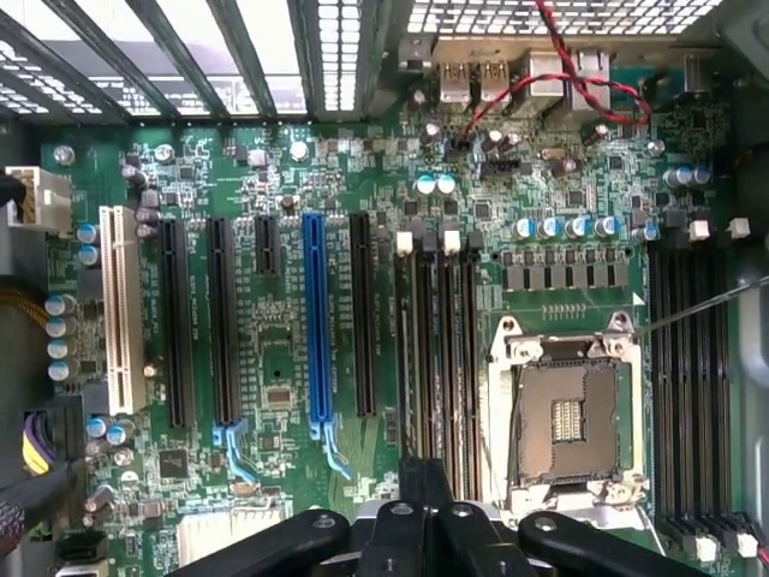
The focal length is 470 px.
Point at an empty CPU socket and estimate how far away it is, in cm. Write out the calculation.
Pixel: (567, 415)
Opposite edges: (564, 364), (566, 483)
Size in the image = sqrt((566 - 564)^2 + (483 - 364)^2) = 119 px
Actual size ≈ 5.7 cm
Depth = focal length * actual size / size in the image = 470 * 5.7 / 119 = 22.5 cm
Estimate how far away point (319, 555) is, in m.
0.086
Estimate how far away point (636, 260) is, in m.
0.229
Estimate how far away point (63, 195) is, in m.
0.196
